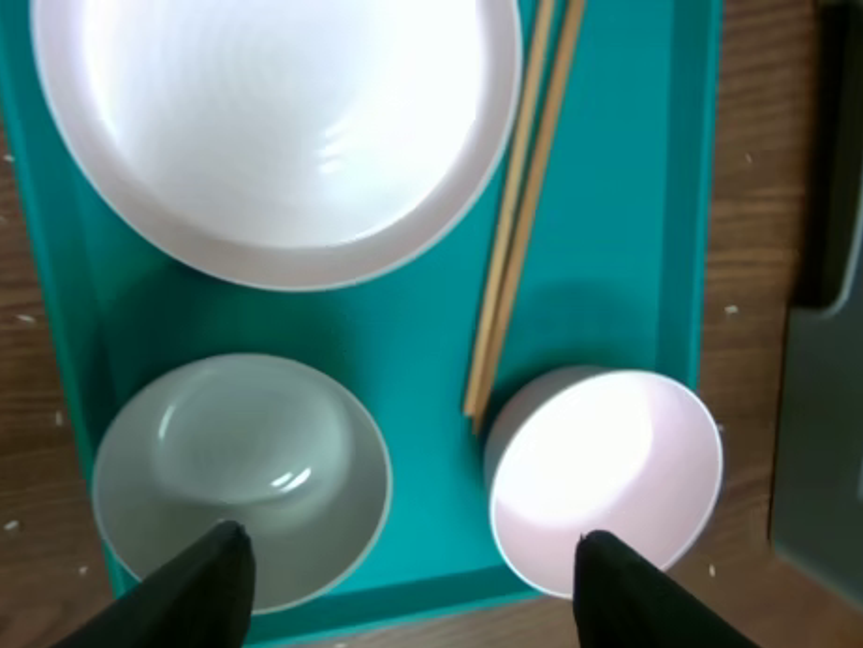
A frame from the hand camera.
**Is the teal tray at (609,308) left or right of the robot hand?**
right

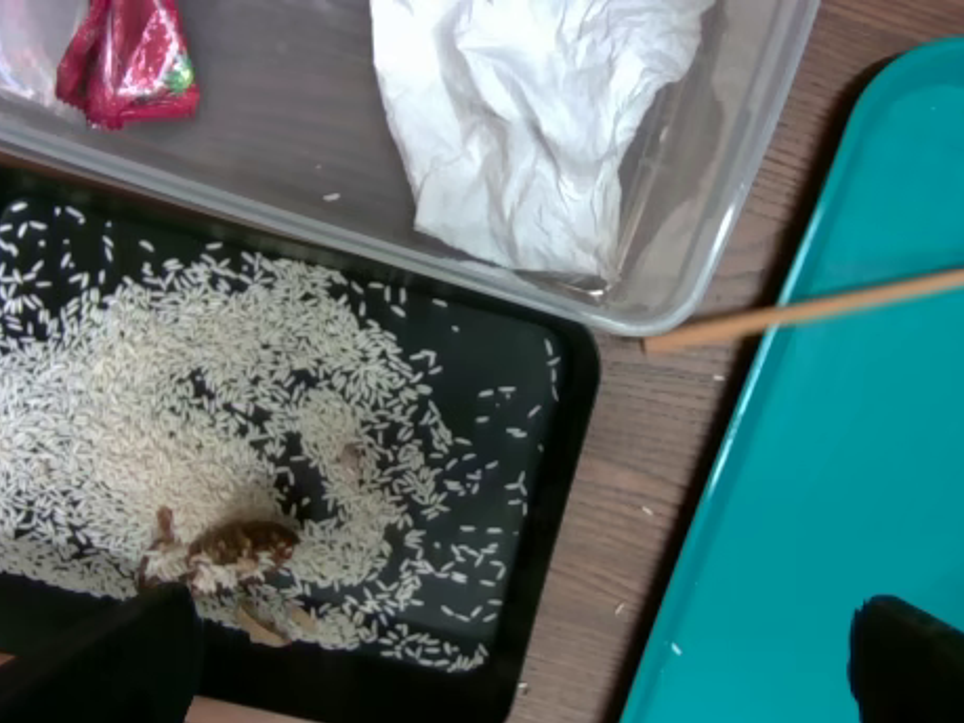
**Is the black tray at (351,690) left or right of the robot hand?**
left

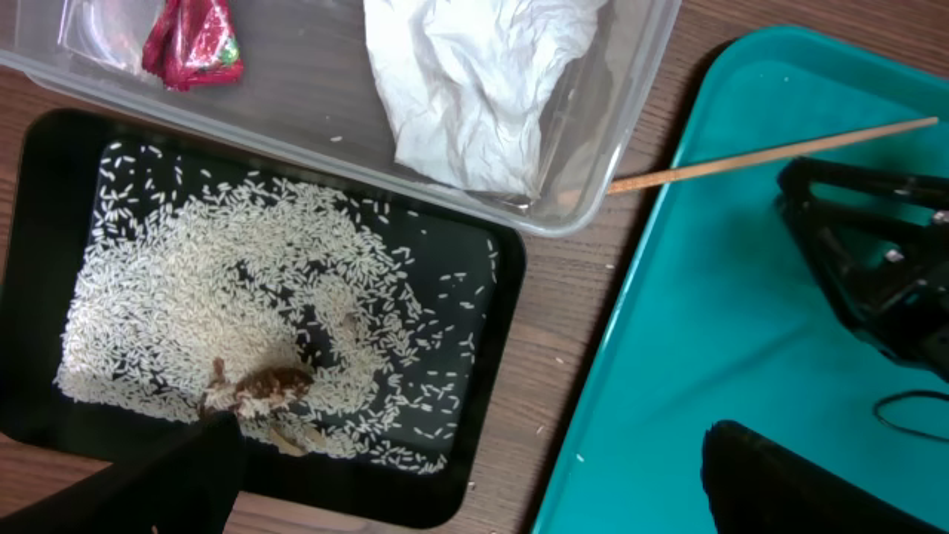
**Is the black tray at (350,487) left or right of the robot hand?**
left

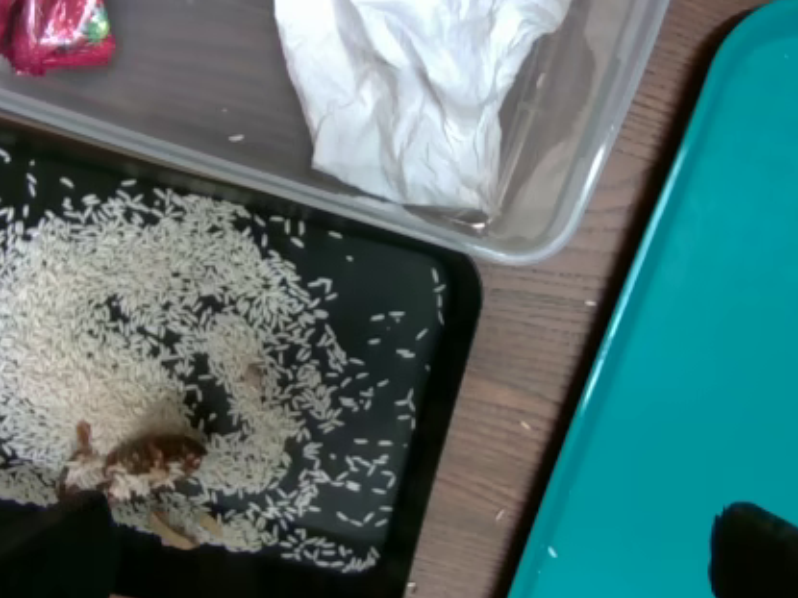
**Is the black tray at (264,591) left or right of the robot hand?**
left

